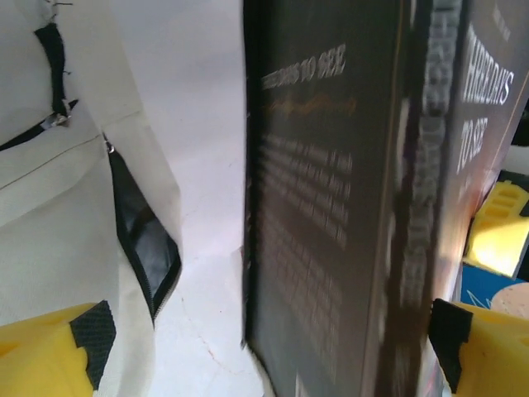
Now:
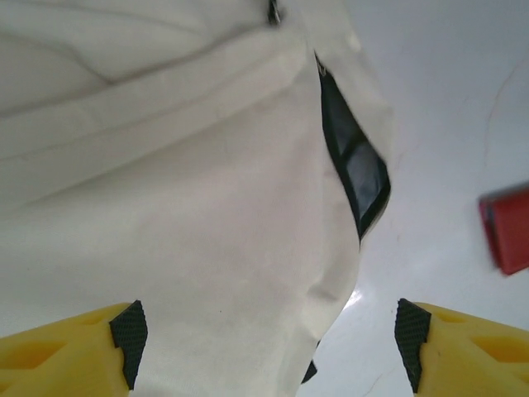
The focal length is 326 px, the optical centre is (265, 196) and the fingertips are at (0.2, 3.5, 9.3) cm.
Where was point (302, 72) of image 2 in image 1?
[93, 167]
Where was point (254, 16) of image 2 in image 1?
[38, 104]
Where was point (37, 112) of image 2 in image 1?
out of view
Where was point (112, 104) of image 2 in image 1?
out of view
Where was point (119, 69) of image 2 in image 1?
out of view
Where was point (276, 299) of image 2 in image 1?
out of view
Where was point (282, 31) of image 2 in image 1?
[72, 129]
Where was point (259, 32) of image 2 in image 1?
[49, 132]
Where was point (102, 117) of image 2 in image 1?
out of view
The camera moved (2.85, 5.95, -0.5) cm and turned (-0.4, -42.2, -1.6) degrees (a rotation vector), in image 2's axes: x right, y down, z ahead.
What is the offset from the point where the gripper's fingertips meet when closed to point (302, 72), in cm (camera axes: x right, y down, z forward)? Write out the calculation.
Match in image 1: (93, 167)
Lens distortion: small
With the camera's turn undone = (93, 167) rotated by (0.4, 42.2, 1.6) degrees = (349, 166)
Parallax in y = 166 − 72 = 94 px
Pixels from centre = 166 − 196 = -30 px
Depth = (focal length × move down − pixels from centre × move ahead) / parallax = (326 × 5.95 − (-30) × (-0.5)) / 94 = (1939.7 − 15) / 94 = 1924.7 / 94 = 20.5 cm
Right of the camera = (x − centre x) × depth / focal length = (302 − 265) × 20.5 / 326 = 2.3 cm
Down from the camera = (y − centre y) × depth / focal length = (72 − 196) × 20.5 / 326 = -7.8 cm
From the fingertips = (right, down, depth) − fingertips = (2.3, -7.8, 20.5) − (0.2, 3.5, 9.3) = (2.1, -11.3, 11.2) cm
Between the fingers? no
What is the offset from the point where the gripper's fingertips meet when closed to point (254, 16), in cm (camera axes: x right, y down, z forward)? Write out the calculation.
Match in image 1: (38, 104)
Lens distortion: small
With the camera's turn undone = (38, 104) rotated by (0.4, 42.2, 1.6) degrees = (309, 115)
Parallax in y = 115 − 16 = 99 px
Pixels from centre = 115 − 196 = -81 px
Depth = (focal length × move down − pixels from centre × move ahead) / parallax = (326 × 5.95 − (-81) × (-0.5)) / 99 = (1939.7 − 40.5) / 99 = 1899.2 / 99 = 19.2 cm
Right of the camera = (x − centre x) × depth / focal length = (254 − 265) × 19.2 / 326 = -0.6 cm
Down from the camera = (y − centre y) × depth / focal length = (16 − 196) × 19.2 / 326 = -10.6 cm
From the fingertips = (right, down, depth) − fingertips = (-0.6, -10.6, 19.2) − (0.2, 3.5, 9.3) = (-0.8, -14.1, 9.9) cm
Between the fingers? no
